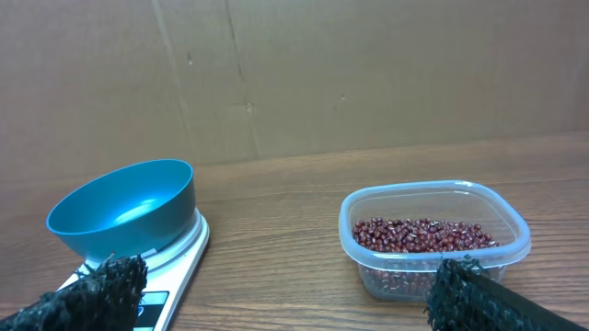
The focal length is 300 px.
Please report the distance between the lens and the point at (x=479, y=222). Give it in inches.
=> About 12.3 inches
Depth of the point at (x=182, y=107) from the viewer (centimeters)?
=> About 63.0 centimeters
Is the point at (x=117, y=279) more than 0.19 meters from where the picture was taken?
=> No
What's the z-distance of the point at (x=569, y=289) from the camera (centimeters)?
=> About 27.2 centimeters
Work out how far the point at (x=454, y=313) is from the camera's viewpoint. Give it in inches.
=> About 3.4 inches
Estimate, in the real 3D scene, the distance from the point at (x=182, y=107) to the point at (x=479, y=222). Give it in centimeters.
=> About 56.3 centimeters
